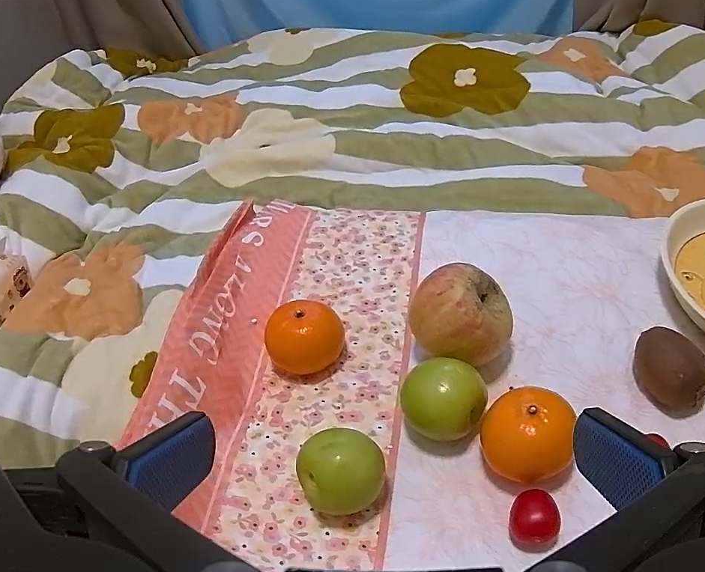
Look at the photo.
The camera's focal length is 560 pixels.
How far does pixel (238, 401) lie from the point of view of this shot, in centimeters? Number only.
40.2
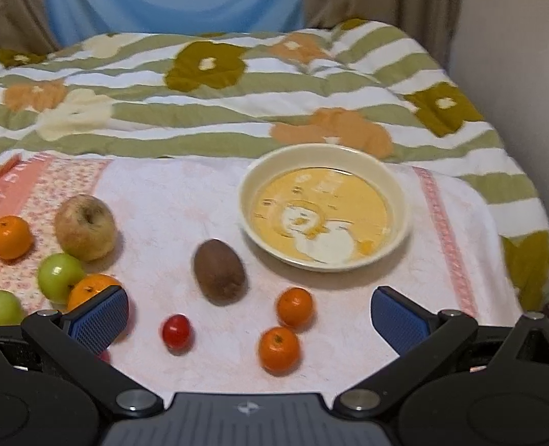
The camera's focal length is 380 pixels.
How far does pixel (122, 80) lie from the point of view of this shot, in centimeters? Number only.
104.6
